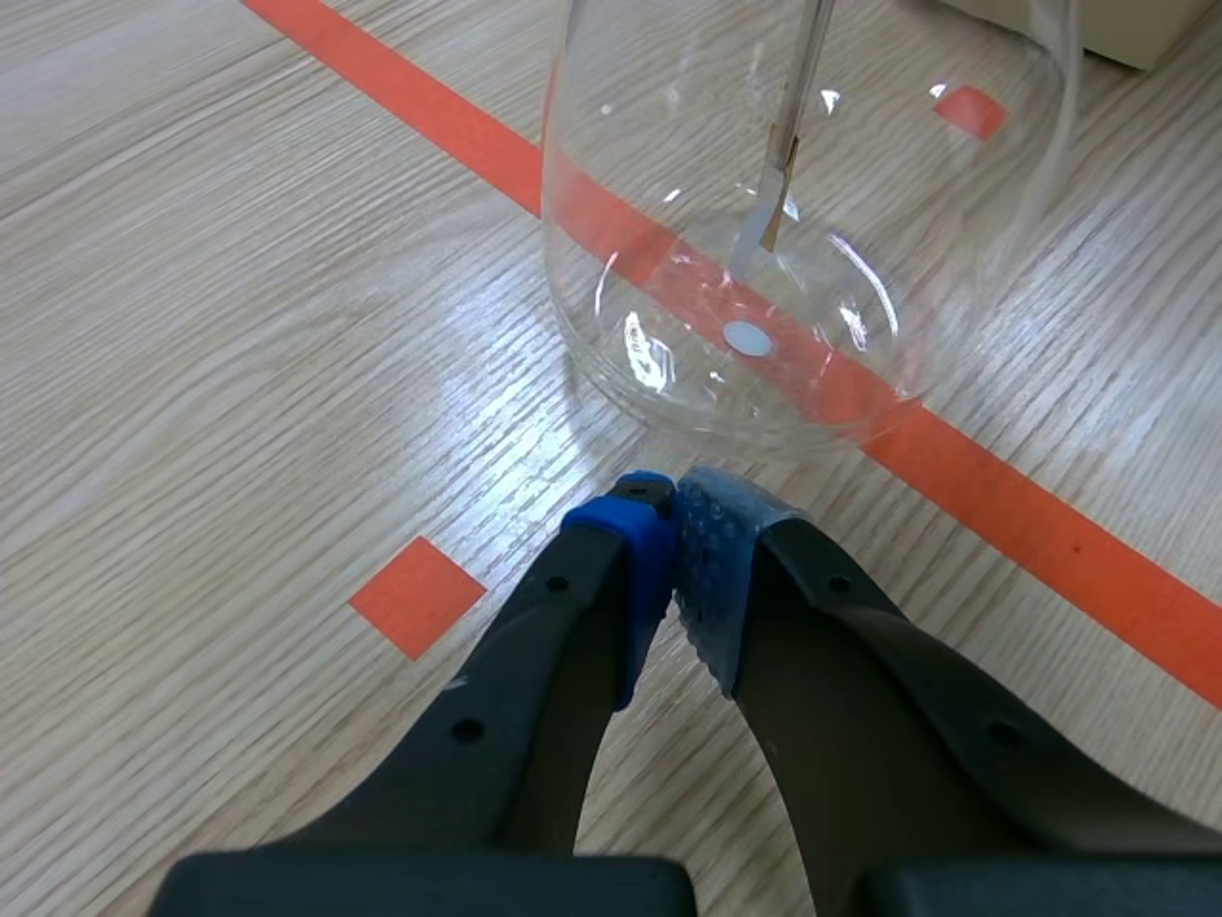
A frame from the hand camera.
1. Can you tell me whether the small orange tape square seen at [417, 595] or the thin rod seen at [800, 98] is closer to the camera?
The thin rod is nearer.
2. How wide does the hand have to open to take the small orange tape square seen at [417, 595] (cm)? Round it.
My estimate is 2 cm.
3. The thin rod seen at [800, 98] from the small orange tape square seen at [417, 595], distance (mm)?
That's roughly 118 mm.
